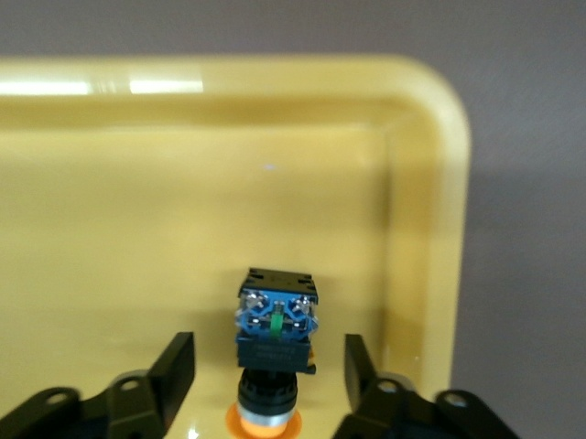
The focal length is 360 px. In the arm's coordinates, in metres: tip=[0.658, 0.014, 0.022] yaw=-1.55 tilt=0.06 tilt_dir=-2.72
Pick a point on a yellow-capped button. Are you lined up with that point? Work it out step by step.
Yellow-capped button: at (274, 338)
Spot straight below the gripper: (272, 349)
Gap right in the picture ≈ 0.002 m
Gap up in the picture ≈ 0.007 m
Picture right, in the arm's axes = (cos(yaw), sin(yaw)) = (cos(-1.55), sin(-1.55)) = (0.021, -1.000)
Picture up, in the arm's axes = (-sin(yaw), cos(yaw)) = (1.000, 0.021)
Move = gap right × picture right + gap up × picture up = 0.002 × (0.021, -1.000) + 0.007 × (1.000, 0.021) = (0.007, -0.002) m
New position = tip + move = (0.658, 0.014) + (0.007, -0.002) = (0.665, 0.012) m
Distance to move = √(0.007² + (-0.002)²) = 0.007 m
Lined up (within 0.02 m)? 0.007 < 0.02, so yes
